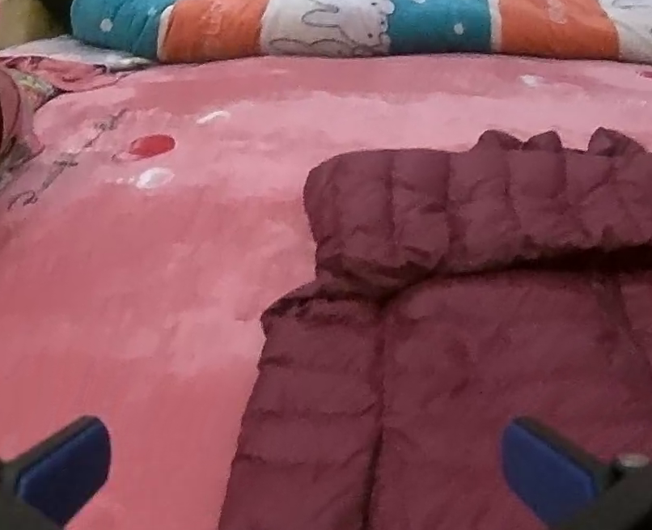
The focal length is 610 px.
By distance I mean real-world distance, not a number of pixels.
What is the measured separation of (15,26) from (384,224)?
1217 mm

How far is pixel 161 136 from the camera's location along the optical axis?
0.783m

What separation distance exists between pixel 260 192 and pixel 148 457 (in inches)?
13.54

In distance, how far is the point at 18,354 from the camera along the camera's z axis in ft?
1.371

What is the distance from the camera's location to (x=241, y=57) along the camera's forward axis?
1.171 meters

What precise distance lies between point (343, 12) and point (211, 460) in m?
0.989

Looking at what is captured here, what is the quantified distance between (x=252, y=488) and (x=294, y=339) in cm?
12.1

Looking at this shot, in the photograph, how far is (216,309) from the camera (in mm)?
453

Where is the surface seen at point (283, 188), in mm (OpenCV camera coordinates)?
(-44, -79, 621)

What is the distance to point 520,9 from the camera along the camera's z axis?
104.3 cm

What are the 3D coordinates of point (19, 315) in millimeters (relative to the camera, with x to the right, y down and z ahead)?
(-259, 41, 464)

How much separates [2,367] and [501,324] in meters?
0.359

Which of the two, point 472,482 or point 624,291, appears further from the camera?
point 624,291

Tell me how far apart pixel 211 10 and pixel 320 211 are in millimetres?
836

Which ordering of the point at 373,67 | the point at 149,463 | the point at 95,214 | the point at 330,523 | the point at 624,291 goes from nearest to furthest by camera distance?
the point at 330,523, the point at 149,463, the point at 624,291, the point at 95,214, the point at 373,67

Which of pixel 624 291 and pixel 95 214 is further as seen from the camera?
pixel 95 214

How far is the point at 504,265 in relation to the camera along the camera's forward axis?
16.56 inches

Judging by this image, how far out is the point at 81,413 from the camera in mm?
362

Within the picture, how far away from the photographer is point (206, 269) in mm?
500

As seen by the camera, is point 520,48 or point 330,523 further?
point 520,48

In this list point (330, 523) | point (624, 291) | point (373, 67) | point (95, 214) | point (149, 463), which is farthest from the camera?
point (373, 67)

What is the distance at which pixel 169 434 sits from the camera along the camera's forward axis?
34.4cm

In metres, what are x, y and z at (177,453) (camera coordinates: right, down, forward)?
(-0.085, 0.108, 0.330)
